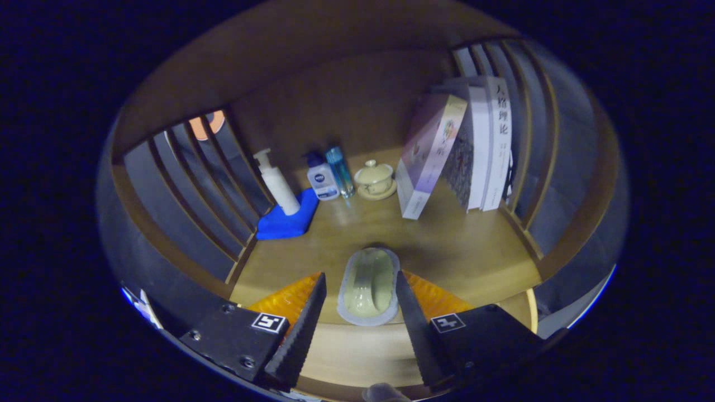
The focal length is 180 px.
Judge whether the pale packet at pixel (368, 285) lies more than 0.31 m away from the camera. no
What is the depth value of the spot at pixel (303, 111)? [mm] 321 mm.
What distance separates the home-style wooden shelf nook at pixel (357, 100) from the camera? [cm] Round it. Its depth is about 31 cm.
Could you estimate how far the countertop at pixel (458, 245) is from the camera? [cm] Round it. Estimated at 23 cm.
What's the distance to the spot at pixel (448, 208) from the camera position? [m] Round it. Somewhere near 0.30 m.
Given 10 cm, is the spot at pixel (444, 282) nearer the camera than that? no
